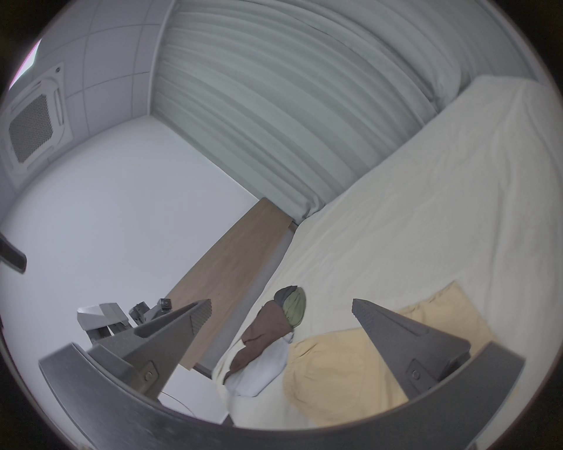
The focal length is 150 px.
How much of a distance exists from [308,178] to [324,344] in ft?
3.878

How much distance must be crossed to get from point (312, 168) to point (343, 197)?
360 millimetres

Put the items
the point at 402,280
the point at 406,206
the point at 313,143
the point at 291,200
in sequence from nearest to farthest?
the point at 402,280
the point at 406,206
the point at 313,143
the point at 291,200

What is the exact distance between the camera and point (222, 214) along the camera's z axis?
51.43 inches

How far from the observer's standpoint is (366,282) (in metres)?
0.386

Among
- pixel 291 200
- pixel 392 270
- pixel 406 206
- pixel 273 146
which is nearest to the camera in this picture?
pixel 392 270

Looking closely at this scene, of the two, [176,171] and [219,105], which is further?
[176,171]

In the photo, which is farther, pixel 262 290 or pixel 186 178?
pixel 186 178

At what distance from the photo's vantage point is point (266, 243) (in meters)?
1.307

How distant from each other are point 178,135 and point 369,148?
2.014 meters

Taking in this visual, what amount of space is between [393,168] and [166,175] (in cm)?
177.4

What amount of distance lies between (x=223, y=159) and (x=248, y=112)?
545 mm

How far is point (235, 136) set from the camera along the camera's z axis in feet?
4.057

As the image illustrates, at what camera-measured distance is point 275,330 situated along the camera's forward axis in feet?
1.623

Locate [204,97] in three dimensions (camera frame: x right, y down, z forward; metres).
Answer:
(-0.720, -1.204, 1.065)

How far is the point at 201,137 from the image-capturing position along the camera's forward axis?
52.81 inches

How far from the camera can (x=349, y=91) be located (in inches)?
28.24

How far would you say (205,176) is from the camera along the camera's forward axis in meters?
1.405

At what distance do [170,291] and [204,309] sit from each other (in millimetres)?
1029

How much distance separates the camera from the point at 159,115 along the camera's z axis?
1.345 m

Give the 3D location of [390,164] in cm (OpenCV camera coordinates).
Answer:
(65.2, -36.4, 74.7)

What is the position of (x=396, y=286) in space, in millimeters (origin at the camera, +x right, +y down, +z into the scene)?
(273, 146, 294)

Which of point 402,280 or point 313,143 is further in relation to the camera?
point 313,143
